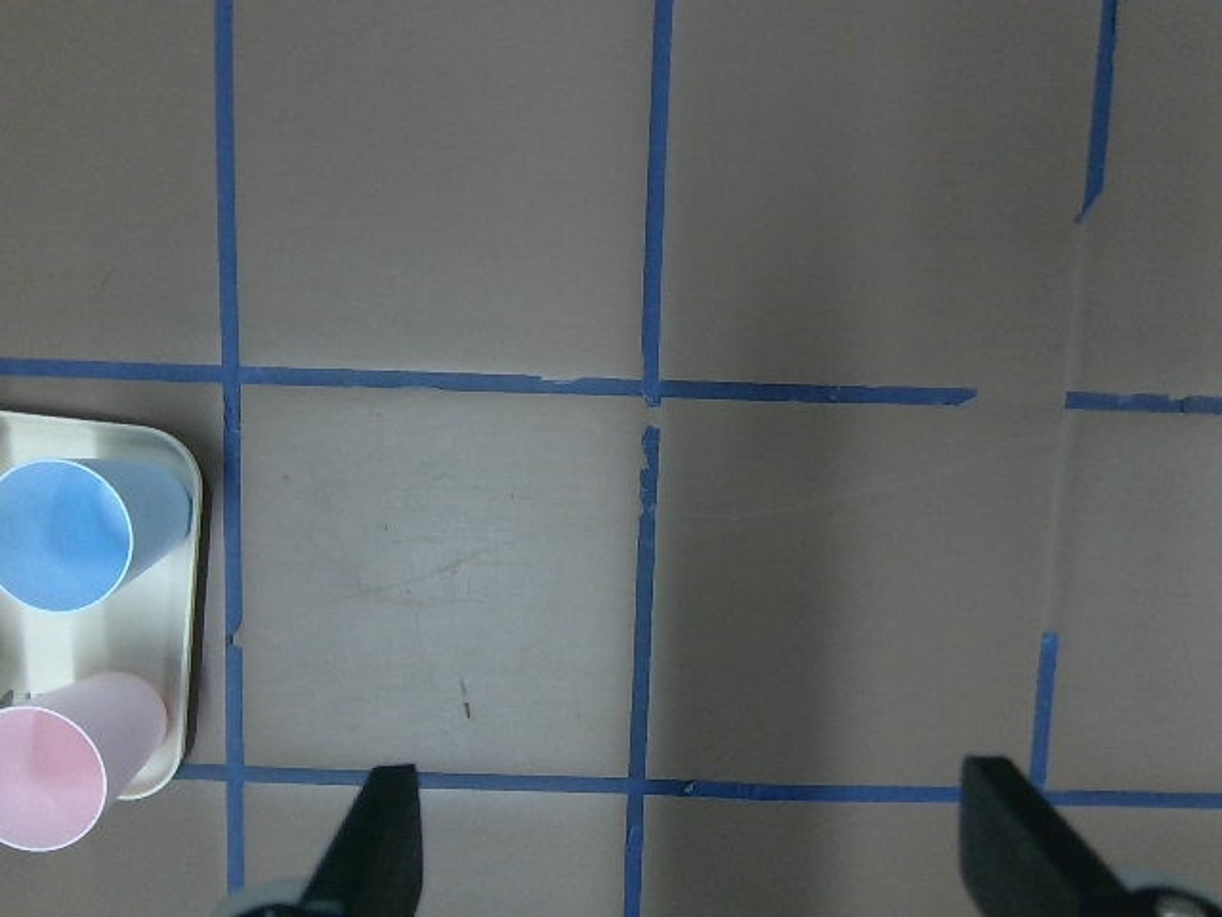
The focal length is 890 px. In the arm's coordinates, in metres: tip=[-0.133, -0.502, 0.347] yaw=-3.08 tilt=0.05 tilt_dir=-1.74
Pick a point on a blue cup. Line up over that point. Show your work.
Blue cup: pixel (67, 537)
Spot straight below the gripper: (636, 518)
Gap right in the image ≈ -0.310 m
Gap up in the image ≈ 0.000 m
Image right, in the arm's axes = (cos(yaw), sin(yaw)) = (cos(-3.08), sin(-3.08)) = (-0.998, -0.062)
Image up, in the arm's axes = (-sin(yaw), cos(yaw)) = (0.062, -0.998)
Move = gap right × image right + gap up × image up = -0.310 × (-0.998, -0.062) + 0.000 × (0.062, -0.998) = (0.309, 0.019) m
Goal = tip + move = (-0.133, -0.502) + (0.309, 0.019) = (0.176, -0.483) m
Length of the move = √(0.309² + 0.019²) = 0.310 m
Already lined up (within 0.02 m)? 0.310 ≥ 0.02, so no
